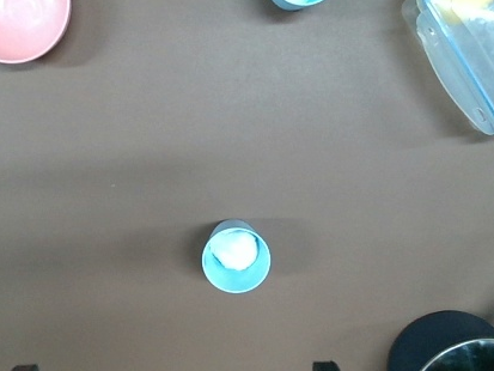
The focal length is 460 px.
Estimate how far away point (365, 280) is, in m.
0.607
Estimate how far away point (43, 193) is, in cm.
59.1
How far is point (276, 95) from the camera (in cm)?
56.1
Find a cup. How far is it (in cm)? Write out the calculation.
Pixel: (233, 233)
Edges: (211, 283), (259, 234)
Size in pixels = √((259 - 211)² + (283 - 234)²) = 69 px
Real size ≈ 8.2 cm
Distance from the camera = focal length · real size / size in pixels = 460 · 8.2 / 69 = 54.7 cm
